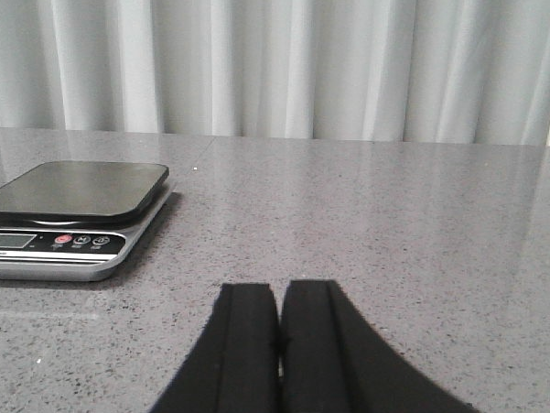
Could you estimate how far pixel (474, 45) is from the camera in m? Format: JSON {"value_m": 0.728}
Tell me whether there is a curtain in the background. Yes, a pale curtain hangs in the background.
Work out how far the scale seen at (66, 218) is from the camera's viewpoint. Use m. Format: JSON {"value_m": 0.360}
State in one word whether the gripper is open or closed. Closed
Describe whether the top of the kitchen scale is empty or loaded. The top of the scale is empty.
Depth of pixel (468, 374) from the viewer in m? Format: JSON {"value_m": 0.258}
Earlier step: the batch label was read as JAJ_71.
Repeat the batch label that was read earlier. The batch label was JAJ_71.
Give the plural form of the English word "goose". Geese
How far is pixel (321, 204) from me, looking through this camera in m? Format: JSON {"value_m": 0.494}
